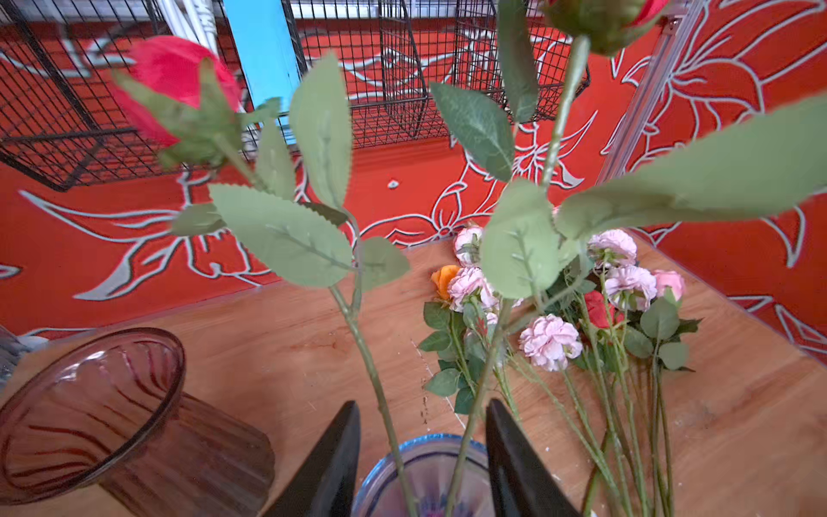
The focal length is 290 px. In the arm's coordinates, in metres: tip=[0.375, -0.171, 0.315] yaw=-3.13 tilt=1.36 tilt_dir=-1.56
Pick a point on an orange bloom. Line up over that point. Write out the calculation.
Orange bloom: pixel (440, 277)
Spot straight below the gripper: below the image
Offset right in the image ≈ 0.045 m
Offset up in the image ≈ 0.312 m
Image right, in the arm's axes = (cos(yaw), sin(yaw)) = (cos(-3.13), sin(-3.13)) = (-1.000, -0.012)
Image up, in the arm's axes = (-sin(yaw), cos(yaw)) = (0.012, -1.000)
Move = offset right * image right + offset up * image up = 0.045 * (-1.000, -0.012) + 0.312 * (0.012, -1.000) = (-0.041, -0.313) m
Target = tip + move = (0.375, -0.171) + (-0.041, -0.313) = (0.334, -0.484) m
Length of the move = sqrt((-0.041)^2 + (-0.313)^2) = 0.316 m
Lined up before the move (within 0.02 m)? 0.316 >= 0.02, so no
